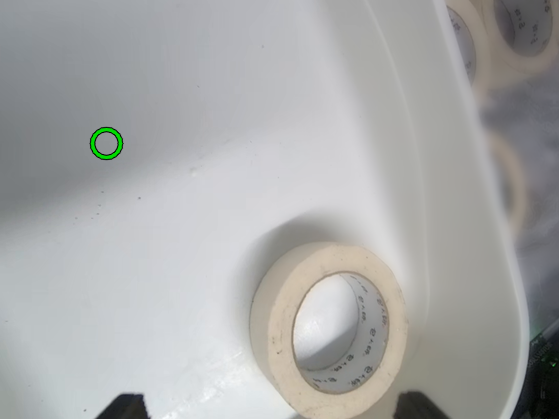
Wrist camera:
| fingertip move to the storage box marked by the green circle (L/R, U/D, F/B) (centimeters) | 10.7 to the left, 2.8 up, 15.8 forward |
